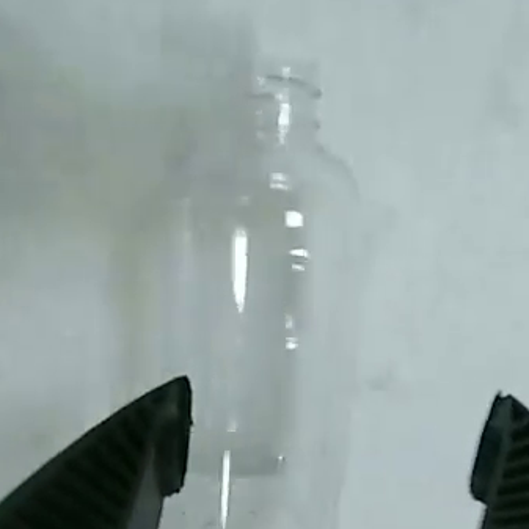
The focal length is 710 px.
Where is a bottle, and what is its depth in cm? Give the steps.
Location: (261, 314)
Edges: (166, 316), (354, 328)
Size in pixels = √((354 − 166)² + (328 − 316)²) = 188 px
Physical size ≈ 4.7 cm
Distance from the camera = focal length × physical size ÷ size in pixels = 710 × 4.7 ÷ 188 = 17.8 cm
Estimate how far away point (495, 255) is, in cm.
17.3
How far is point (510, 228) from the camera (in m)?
0.17
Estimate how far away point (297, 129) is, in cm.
16.0
